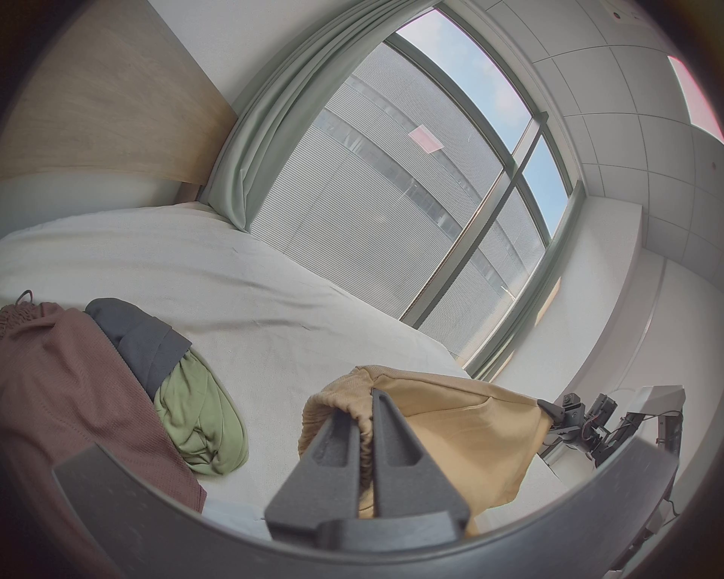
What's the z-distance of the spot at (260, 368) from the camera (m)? 0.305 m
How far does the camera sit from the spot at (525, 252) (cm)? 161.3 cm
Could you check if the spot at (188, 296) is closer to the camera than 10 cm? no
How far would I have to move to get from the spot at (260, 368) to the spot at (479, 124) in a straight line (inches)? 77.8 in
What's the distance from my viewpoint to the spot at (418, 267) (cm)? 145.0 cm
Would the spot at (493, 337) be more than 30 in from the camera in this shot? yes
